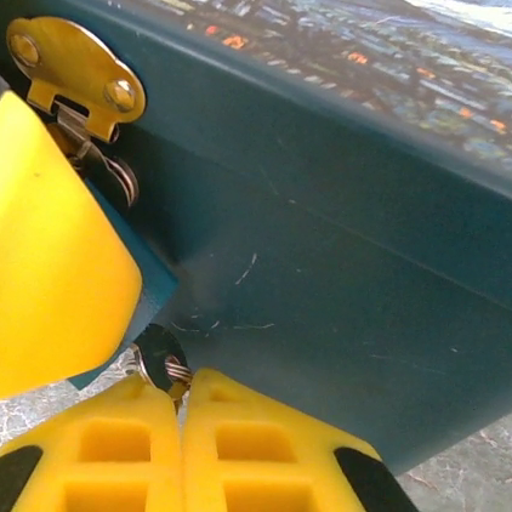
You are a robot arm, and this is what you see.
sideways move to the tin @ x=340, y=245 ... right 2.3 cm
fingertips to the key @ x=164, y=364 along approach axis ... 0.6 cm
